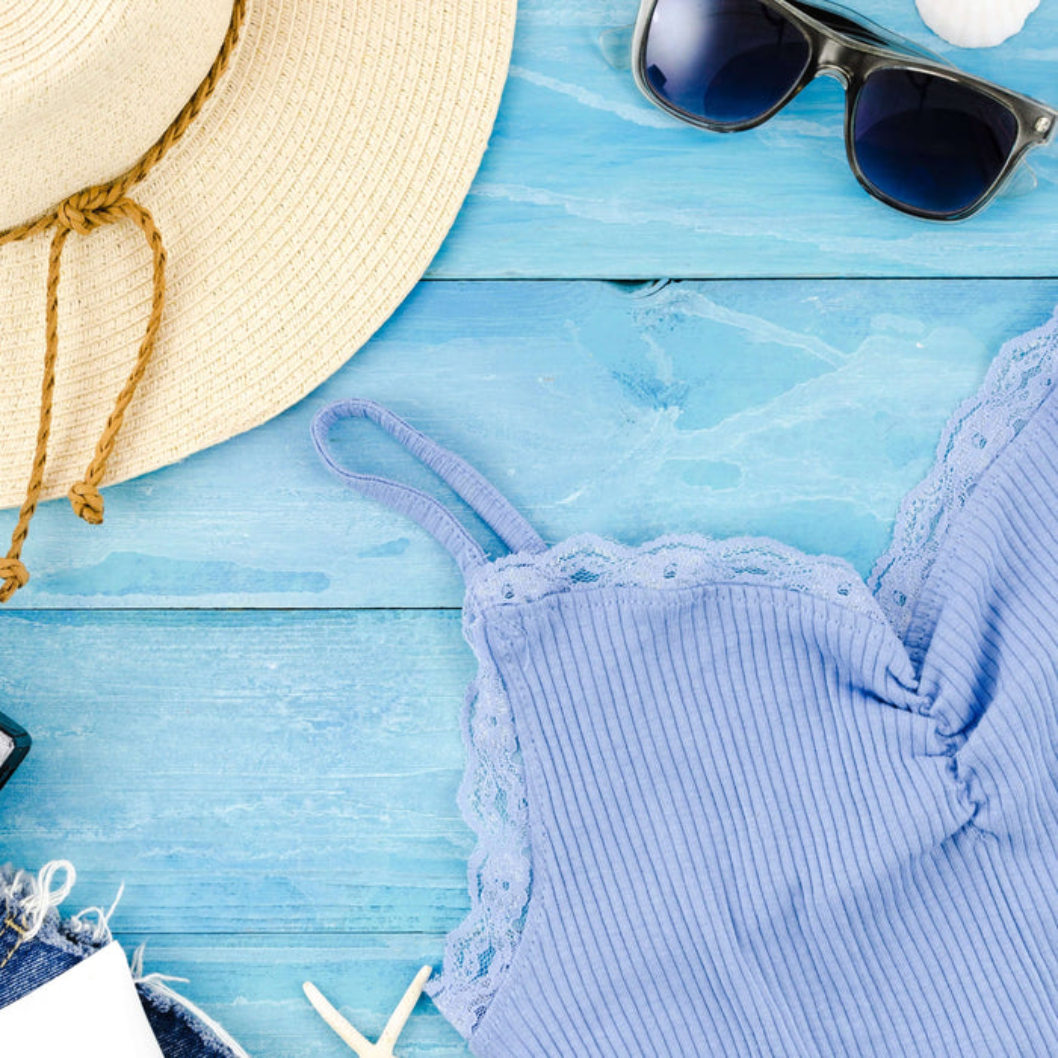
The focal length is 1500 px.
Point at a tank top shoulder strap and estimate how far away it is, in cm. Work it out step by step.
Pixel: (416, 496)
Edges: (316, 414), (540, 550)
Size in the image = √((540 - 316)² + (550 - 414)²) = 262 px
Physical size ≈ 8.6 cm
Distance from the camera = focal length · physical size / size in the image = 1500 · 8.6 / 262 = 49.2 cm
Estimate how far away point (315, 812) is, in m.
0.507
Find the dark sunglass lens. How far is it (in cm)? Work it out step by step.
Pixel: (930, 139)
Edges: (856, 111), (1002, 168)
Size in the image = √((1002 - 856)² + (168 - 111)²) = 157 px
Physical size ≈ 5.0 cm
Distance from the camera = focal length · physical size / size in the image = 1500 · 5.0 / 157 = 47.8 cm
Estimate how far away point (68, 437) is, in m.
0.486
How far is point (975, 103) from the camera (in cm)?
46.6
